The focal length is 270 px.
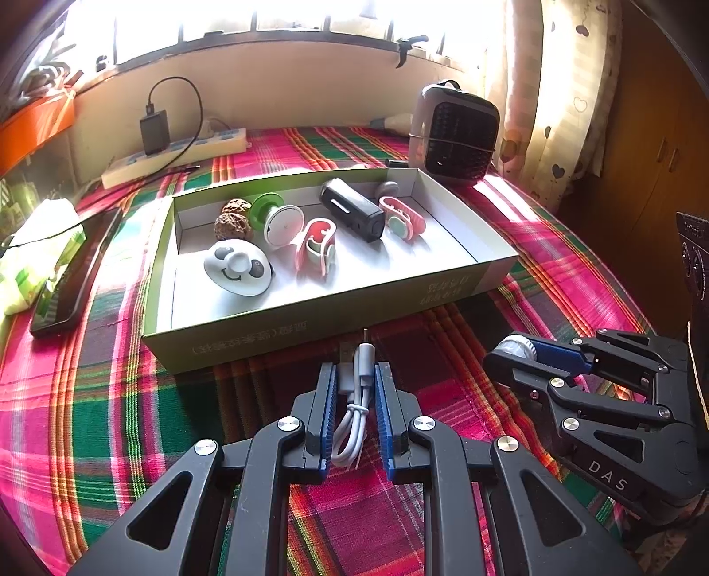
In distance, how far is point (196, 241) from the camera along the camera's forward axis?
0.638 feet

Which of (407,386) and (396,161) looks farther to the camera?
(396,161)

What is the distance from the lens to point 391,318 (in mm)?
162

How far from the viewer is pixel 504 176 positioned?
444mm

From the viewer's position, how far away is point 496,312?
0.609 feet

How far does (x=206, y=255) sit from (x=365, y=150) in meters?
0.34

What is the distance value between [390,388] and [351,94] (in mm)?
575

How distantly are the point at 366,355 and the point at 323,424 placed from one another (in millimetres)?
45

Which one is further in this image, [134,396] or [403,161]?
[403,161]

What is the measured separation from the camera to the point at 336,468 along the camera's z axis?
10.8 centimetres

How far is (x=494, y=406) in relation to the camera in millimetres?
136

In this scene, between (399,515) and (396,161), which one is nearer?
(399,515)

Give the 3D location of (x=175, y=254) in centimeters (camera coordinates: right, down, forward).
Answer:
(-13.6, -3.5, 17.4)

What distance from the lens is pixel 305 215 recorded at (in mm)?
233

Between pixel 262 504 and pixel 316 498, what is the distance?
0.215ft

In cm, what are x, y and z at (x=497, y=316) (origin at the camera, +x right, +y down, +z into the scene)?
(10.7, 1.1, 18.3)

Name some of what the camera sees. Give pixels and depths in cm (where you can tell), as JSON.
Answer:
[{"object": "green-and-white disc", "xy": [277, 217], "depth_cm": 17.8}, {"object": "folded white charging cable", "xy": [355, 414]}, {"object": "black rectangular block", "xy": [353, 209], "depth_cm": 20.5}, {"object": "white panda-faced round gadget", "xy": [238, 267], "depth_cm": 15.3}]

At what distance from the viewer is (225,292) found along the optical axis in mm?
165
